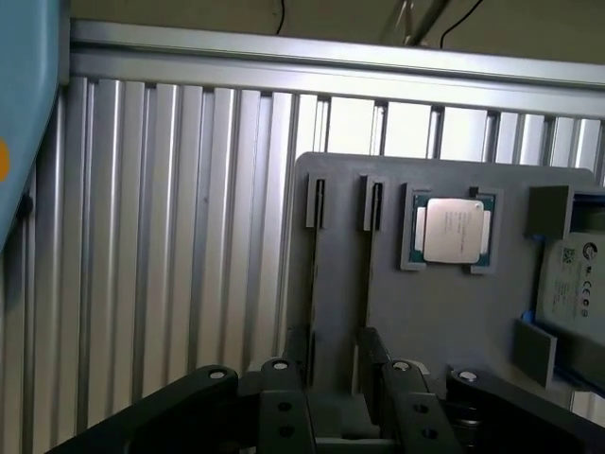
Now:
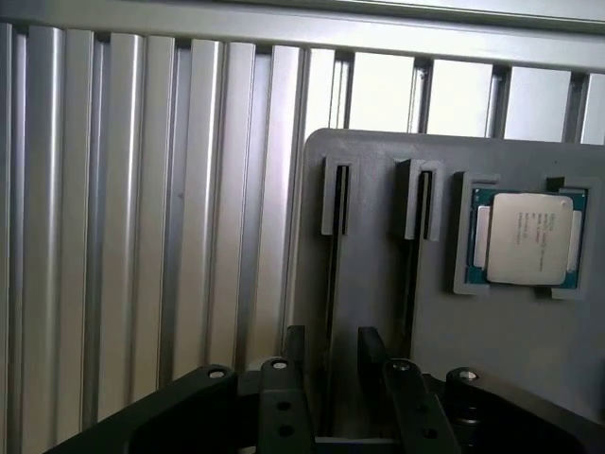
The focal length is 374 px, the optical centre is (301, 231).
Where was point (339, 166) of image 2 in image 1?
[318, 180]
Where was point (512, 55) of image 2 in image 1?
[445, 99]
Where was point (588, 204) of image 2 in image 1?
[495, 206]
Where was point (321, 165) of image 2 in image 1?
[306, 179]
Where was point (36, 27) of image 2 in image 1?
[104, 80]
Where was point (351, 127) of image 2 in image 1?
[329, 150]
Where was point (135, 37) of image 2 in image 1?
[174, 86]
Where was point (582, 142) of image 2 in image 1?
[496, 161]
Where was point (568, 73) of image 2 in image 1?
[485, 111]
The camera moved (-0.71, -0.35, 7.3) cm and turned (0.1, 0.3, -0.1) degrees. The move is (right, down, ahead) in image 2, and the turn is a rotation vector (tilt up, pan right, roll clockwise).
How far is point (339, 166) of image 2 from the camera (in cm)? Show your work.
Same point in image 1: (318, 180)
Lens distortion: small
Corrected for the turn = (318, 180) rotated by (-0.1, -0.3, 0.1) degrees = (316, 181)
Disparity in x = 316 - 339 = -23 px
Pixels from centre = 316 - 301 = 15 px
Depth = (focal length · move right - pixels from centre · move ahead) / disparity = (374 · (-0.71) - 15 · 7.3) / (-23) = (-265.54 - 109.5) / (-23) = -375.04 / (-23) = 16.3 cm
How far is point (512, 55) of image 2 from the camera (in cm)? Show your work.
Same point in image 1: (445, 99)
Lens distortion: small
Corrected for the turn = (445, 99) rotated by (-0.1, -0.3, 0.1) degrees = (443, 100)
Disparity in x = 443 - 512 = -69 px
Pixels from centre = 443 - 301 = 142 px
Depth = (focal length · move right - pixels from centre · move ahead) / disparity = (374 · (-0.71) - 142 · 7.3) / (-69) = (-265.54 - 1036.6) / (-69) = -1302.14 / (-69) = 18.9 cm
